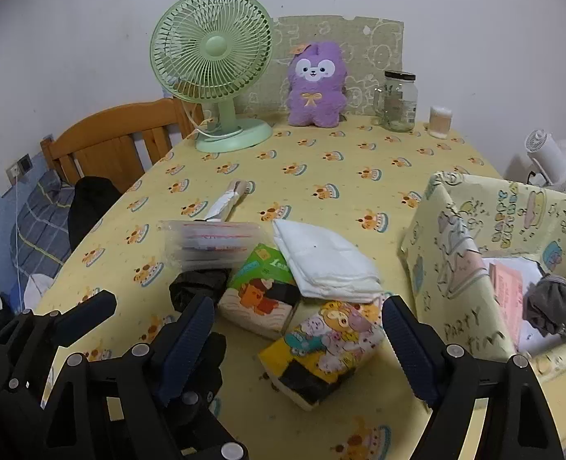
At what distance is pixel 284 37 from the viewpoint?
0.50m

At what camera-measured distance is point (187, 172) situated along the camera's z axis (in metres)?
0.43

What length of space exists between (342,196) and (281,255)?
14.5 centimetres

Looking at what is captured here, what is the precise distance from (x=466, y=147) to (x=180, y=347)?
2.035 feet

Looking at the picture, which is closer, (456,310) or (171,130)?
(456,310)

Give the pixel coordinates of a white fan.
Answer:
(562, 166)

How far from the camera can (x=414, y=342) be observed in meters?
0.08

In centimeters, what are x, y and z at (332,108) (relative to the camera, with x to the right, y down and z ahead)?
(10.6, -27.0, 51.1)

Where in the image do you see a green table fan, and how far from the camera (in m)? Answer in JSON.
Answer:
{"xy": [211, 56], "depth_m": 0.322}

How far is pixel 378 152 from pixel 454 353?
1.369 ft

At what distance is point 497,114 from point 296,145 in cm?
62.8

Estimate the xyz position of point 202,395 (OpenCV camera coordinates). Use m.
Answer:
(-0.033, 0.066, 0.082)

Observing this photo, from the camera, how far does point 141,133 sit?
71.3cm

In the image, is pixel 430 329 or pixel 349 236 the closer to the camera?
pixel 430 329

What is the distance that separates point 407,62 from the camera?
18.99 inches

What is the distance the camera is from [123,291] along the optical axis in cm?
23.0

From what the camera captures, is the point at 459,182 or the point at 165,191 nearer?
the point at 459,182

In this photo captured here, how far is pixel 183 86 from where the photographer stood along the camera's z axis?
0.35 m

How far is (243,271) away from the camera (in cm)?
20.3
